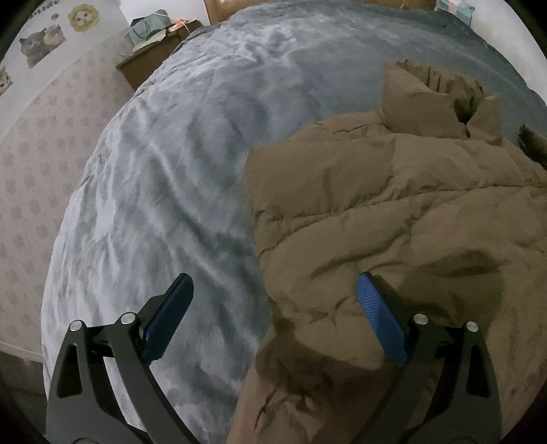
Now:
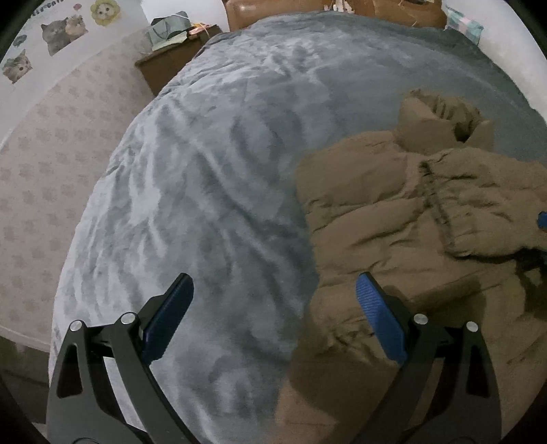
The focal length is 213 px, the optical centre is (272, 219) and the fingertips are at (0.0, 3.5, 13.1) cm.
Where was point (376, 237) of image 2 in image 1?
[347, 262]
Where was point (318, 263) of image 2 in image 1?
[269, 294]
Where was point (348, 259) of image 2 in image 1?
[304, 294]
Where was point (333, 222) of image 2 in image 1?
[285, 241]
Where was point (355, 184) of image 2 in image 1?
[315, 186]
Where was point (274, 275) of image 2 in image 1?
[223, 302]
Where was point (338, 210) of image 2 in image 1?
[290, 224]
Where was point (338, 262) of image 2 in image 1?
[292, 296]
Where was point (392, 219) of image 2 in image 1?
[371, 233]
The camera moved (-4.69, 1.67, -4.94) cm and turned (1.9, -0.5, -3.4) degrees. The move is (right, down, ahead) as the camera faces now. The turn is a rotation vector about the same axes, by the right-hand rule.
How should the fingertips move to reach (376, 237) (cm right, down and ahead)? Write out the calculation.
Same point in image 1: (347, 262)
Lens distortion: small
Without the rotation = (347, 262) rotated by (-1.9, 0.5, 3.4) degrees = (347, 274)
Disparity in y = 274 - 237 = 37 px
Pixels from centre = 274 - 219 = 55 px
Depth = (focal length * move down - pixels from centre * move ahead) / disparity = (213 * 1.67 - 55 * (-4.94)) / 37 = (355.71 - (-271.7)) / 37 = 627.41 / 37 = 17.0 cm
Right of the camera ~ 9.1 cm
Down from the camera ~ 1.6 cm
From the fingertips = (right, down, depth) - fingertips = (9.1, 1.6, 17.0) - (0.0, 3.5, 13.1) = (9.1, -1.9, 3.9) cm
If I closed now, would that point be between the fingertips? no
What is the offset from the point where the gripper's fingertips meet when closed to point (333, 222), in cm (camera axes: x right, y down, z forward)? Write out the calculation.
Same point in image 1: (285, 241)
Lens distortion: small
Without the rotation = (285, 241) rotated by (-1.9, 0.5, 3.4) degrees = (285, 249)
Disparity in x = 285 - 333 = -48 px
Pixels from centre = 285 - 272 = 13 px
Depth = (focal length * move right - pixels from centre * move ahead) / disparity = (213 * (-4.69) - 13 * (-4.94)) / (-48) = (-998.97 - (-64.22)) / (-48) = -934.75 / (-48) = 19.5 cm
Right of the camera = (x - centre x) * depth / focal length = (333 - 272) * 19.5 / 213 = 5.6 cm
Down from the camera = (y - centre y) * depth / focal length = (222 - 219) * 19.5 / 213 = 0.3 cm
From the fingertips = (right, down, depth) - fingertips = (5.6, 0.3, 19.5) - (0.0, 3.5, 13.1) = (5.6, -3.2, 6.4) cm
If I closed now, would that point be between the fingertips? no
